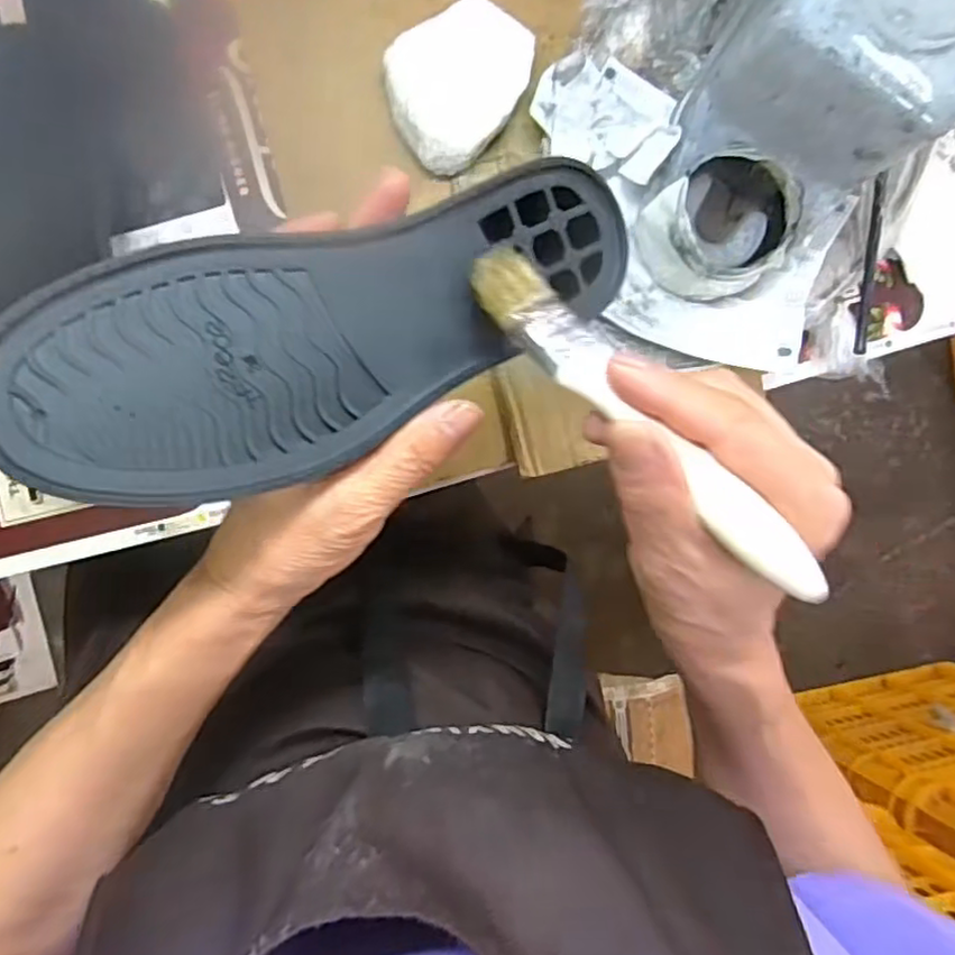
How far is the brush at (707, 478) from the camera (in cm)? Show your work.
Opposite edges: (477, 257), (822, 602)
Actual span across the line of sight: about 15.9 cm
Span in the image = sqrt((822 - 477)^2 + (602 - 257)^2) = 488 px
Focal length: about 730 px
Depth = focal length * actual span / span in the image = 730 * 15.9 / 488 = 23.8 cm
